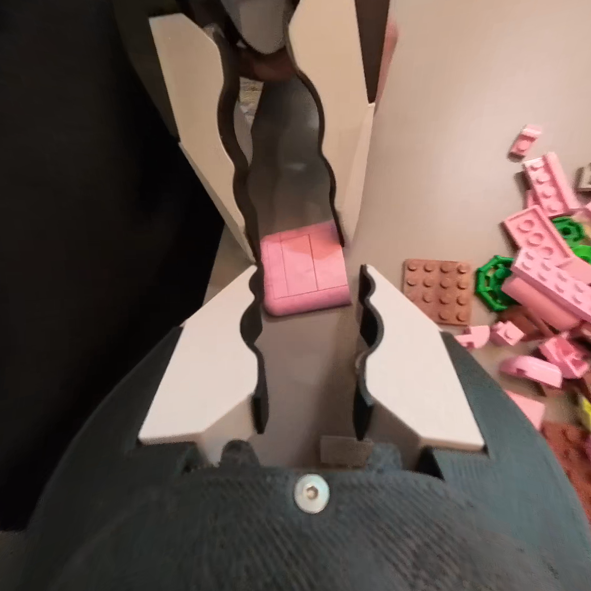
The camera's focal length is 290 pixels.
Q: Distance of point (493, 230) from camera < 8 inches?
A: yes
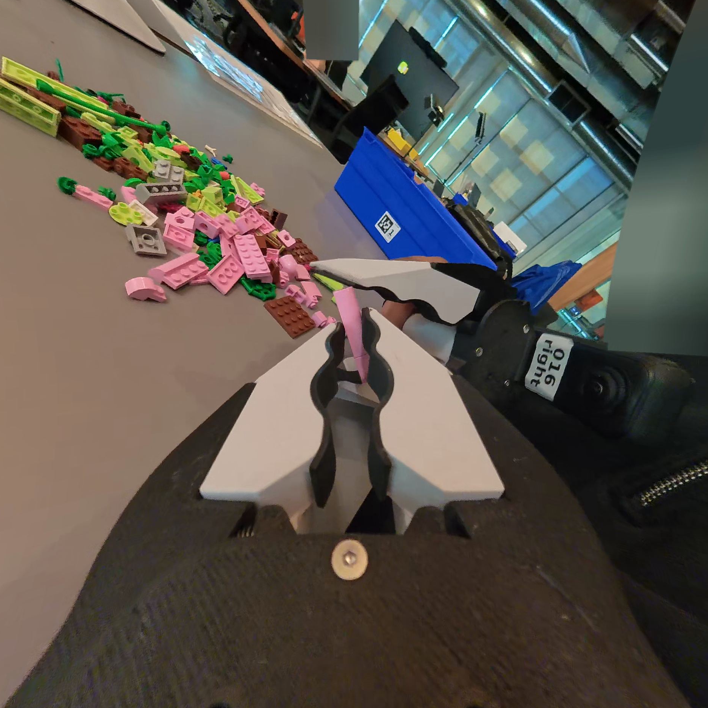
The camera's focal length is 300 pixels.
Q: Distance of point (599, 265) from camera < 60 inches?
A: no
